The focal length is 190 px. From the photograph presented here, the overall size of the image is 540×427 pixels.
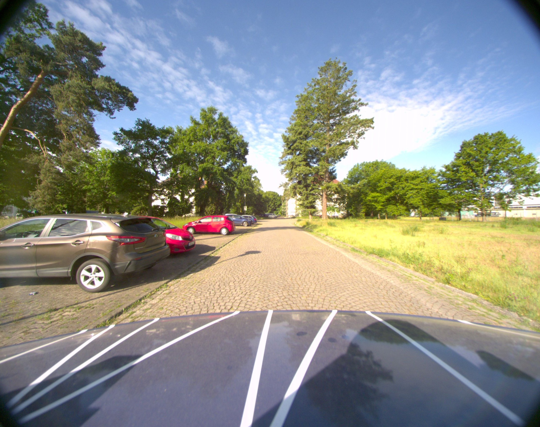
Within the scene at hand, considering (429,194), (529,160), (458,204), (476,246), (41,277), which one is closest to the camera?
(41,277)

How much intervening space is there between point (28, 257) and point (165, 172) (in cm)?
3849

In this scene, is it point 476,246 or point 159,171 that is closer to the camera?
point 476,246

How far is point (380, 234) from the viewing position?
13193 millimetres

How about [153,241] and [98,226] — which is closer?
[98,226]

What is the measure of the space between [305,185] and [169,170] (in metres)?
27.6

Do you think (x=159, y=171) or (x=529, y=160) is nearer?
(x=529, y=160)

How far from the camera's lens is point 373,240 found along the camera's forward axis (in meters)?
10.4

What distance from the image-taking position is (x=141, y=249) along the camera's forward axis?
417 centimetres

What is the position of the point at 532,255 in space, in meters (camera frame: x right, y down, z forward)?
(9.71, 1.48, 7.05)

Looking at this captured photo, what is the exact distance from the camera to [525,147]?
2140 centimetres

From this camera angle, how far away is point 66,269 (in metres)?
3.68

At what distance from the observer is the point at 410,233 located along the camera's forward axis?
12869mm

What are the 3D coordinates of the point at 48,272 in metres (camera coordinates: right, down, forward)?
(-4.35, 1.11, 3.70)

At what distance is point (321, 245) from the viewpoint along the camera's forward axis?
9825mm

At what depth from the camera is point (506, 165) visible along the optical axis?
869 inches

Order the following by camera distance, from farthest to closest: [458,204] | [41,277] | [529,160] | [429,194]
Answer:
[429,194], [458,204], [529,160], [41,277]

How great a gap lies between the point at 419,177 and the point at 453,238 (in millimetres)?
32340

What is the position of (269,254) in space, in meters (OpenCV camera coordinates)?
(-0.05, 1.56, 7.55)

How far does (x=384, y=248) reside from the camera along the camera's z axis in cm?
834

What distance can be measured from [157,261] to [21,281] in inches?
89.9

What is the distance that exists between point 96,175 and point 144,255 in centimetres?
5593

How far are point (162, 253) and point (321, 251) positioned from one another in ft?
19.6
